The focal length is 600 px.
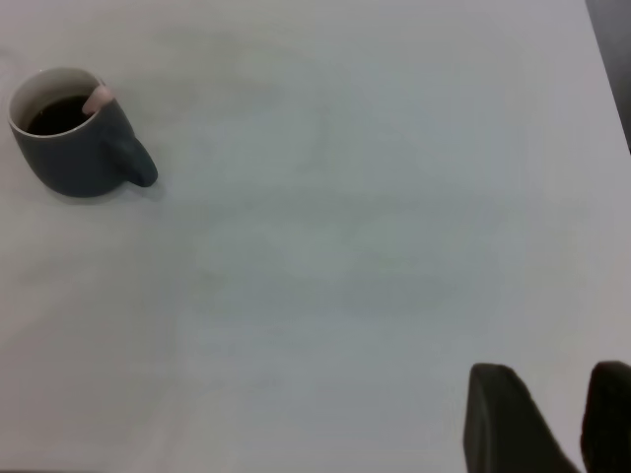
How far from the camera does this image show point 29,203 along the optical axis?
56.3 centimetres

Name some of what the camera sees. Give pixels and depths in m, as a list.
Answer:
- cup (74, 159): 0.516 m

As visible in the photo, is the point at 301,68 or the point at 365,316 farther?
the point at 301,68

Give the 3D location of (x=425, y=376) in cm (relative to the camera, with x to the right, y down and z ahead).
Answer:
(9.4, 11.0, 48.9)

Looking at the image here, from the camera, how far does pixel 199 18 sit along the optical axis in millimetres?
691

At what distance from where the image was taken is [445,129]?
61.8cm

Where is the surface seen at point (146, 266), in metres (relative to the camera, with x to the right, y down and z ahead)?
(-0.145, 0.022, 0.533)

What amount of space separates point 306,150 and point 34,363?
0.311m

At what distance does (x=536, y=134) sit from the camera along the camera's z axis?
0.618 meters

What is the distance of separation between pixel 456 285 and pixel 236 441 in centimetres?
23.0

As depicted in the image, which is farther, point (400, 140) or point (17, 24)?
point (17, 24)

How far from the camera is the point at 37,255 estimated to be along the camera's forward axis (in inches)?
21.10

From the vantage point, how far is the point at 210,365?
490 millimetres

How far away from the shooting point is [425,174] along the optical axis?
1.932 ft

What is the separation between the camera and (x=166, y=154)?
59.5cm

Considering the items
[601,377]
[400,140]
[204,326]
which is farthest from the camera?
[400,140]

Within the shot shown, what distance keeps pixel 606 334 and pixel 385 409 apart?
0.660 ft

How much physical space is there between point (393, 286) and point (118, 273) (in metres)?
0.242
